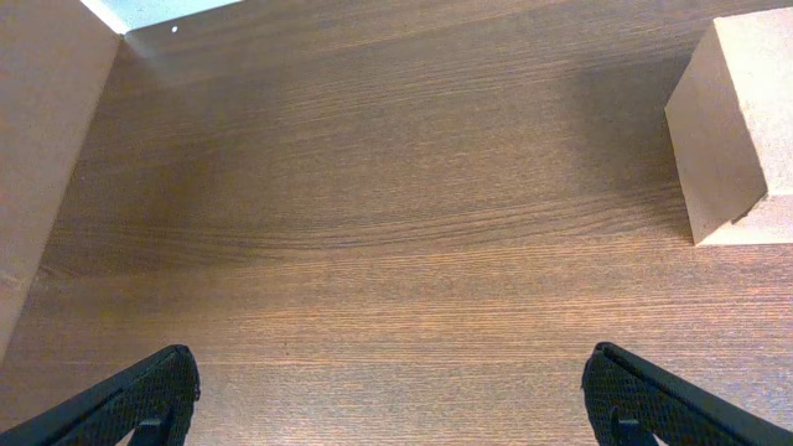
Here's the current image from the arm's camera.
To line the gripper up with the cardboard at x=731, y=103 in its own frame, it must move 1.2 inches up.
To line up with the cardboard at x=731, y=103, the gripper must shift right.
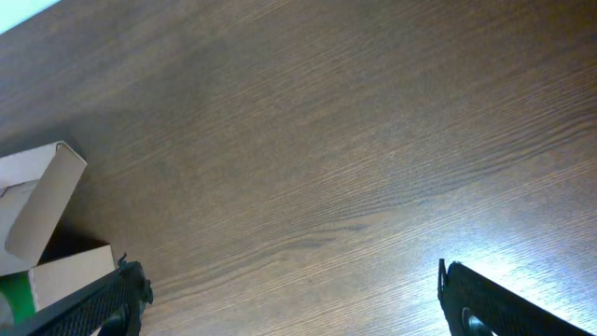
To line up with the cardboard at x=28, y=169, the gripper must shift left.
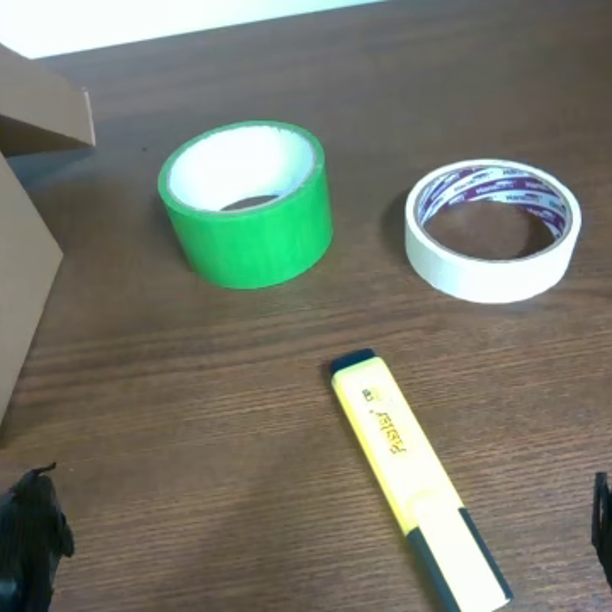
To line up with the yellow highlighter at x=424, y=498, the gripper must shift right.
